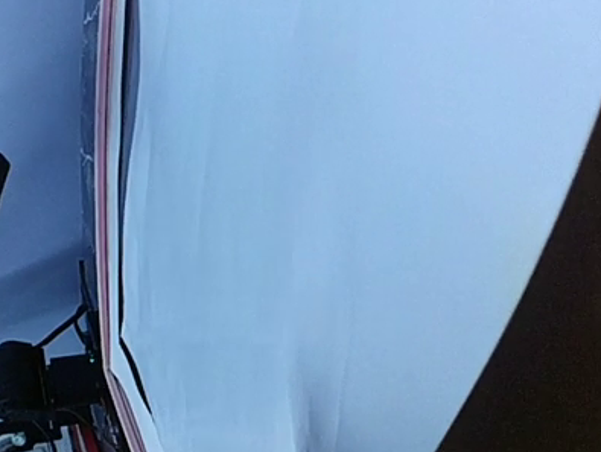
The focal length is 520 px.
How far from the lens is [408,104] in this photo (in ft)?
0.357

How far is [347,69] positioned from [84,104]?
542 millimetres

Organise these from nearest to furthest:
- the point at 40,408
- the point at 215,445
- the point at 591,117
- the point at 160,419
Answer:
the point at 591,117 → the point at 215,445 → the point at 160,419 → the point at 40,408

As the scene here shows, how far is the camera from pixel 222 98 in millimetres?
196

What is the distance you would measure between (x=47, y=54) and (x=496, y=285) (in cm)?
65.7

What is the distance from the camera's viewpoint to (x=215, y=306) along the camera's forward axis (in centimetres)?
22.0

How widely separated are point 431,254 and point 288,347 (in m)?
0.075

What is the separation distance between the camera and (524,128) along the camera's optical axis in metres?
0.084

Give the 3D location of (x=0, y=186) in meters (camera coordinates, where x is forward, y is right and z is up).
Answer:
(0.363, -0.235, 0.031)

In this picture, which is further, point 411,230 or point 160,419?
point 160,419

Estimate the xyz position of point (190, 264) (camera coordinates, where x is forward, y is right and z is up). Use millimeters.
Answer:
(244, -52, -18)

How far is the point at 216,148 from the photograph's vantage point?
0.204 meters

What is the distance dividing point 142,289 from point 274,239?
0.199 metres

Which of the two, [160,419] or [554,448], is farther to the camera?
[160,419]

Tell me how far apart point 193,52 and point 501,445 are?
7.63 inches

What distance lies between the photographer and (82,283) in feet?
2.356

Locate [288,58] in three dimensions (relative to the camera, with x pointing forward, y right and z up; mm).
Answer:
(149, -3, 50)

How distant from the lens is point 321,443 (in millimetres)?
151

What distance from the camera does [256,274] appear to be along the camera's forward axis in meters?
0.182

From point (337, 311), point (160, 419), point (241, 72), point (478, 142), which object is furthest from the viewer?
point (160, 419)

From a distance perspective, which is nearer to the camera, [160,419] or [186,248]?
[186,248]

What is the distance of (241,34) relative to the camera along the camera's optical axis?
0.576 ft
